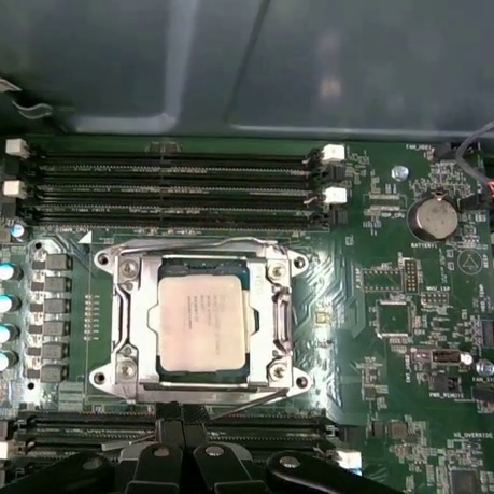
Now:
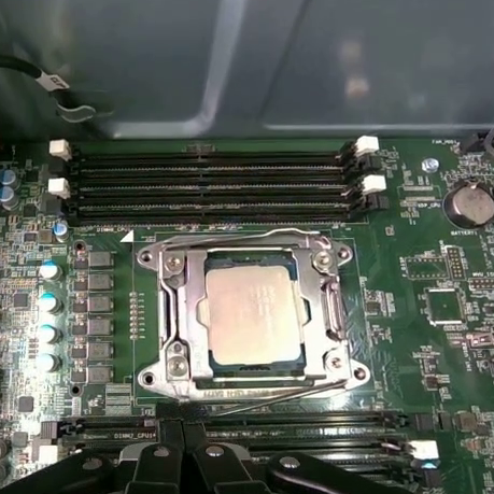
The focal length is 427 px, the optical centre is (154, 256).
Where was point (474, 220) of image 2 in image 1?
[434, 234]
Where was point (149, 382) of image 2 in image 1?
[100, 382]
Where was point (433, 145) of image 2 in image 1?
[406, 151]
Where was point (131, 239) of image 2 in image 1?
[89, 240]
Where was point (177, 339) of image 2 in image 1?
[127, 343]
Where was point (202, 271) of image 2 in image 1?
[156, 278]
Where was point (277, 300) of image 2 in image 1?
[227, 309]
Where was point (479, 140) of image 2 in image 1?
[452, 150]
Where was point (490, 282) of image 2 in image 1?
[442, 297]
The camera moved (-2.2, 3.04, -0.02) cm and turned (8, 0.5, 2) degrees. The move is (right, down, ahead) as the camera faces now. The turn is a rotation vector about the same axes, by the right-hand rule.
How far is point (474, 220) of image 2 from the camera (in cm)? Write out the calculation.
Match in image 1: (434, 234)
Lens distortion: small
Corrected for the turn = (434, 234) rotated by (-8, -0.5, -2) degrees = (429, 284)
Shift in y = 284 - 220 = 64 px
Pixels from centre = 284 - 256 = 28 px
Depth = (focal length * move down - pixels from centre * move ahead) / shift = (427 * 3.04 - 28 * (-0.02)) / 64 = (1298.08 - (-0.56)) / 64 = 1298.64 / 64 = 20.3 cm
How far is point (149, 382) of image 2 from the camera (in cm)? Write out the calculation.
Match in image 1: (100, 382)
Lens distortion: small
Corrected for the turn = (100, 382) rotated by (-8, -0.5, -2) degrees = (99, 452)
Shift in y = 452 - 382 = 70 px
Pixels from centre = 452 - 256 = 196 px
Depth = (focal length * move down - pixels from centre * move ahead) / shift = (427 * 3.04 - 196 * (-0.02)) / 70 = (1298.08 - (-3.92)) / 70 = 1302 / 70 = 18.6 cm
